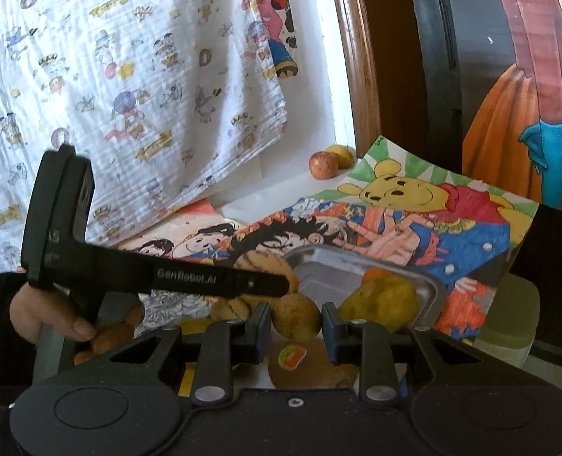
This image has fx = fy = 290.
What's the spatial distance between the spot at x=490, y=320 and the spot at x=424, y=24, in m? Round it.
0.74
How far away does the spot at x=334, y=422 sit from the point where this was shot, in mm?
45
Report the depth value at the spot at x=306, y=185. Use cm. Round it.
62
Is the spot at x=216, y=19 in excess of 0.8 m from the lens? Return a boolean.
false
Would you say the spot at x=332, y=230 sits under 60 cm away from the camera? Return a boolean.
true
